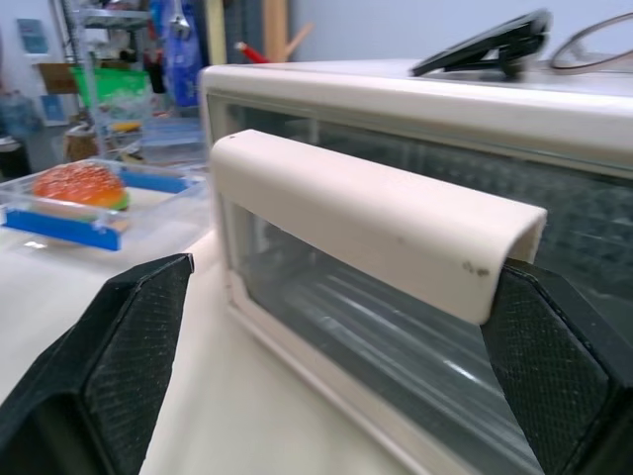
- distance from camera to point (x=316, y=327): 26 centimeters
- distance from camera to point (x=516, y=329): 8 centimeters
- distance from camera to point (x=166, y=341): 9 centimeters
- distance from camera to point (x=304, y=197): 13 centimeters
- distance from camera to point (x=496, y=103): 12 centimeters
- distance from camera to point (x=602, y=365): 6 centimeters
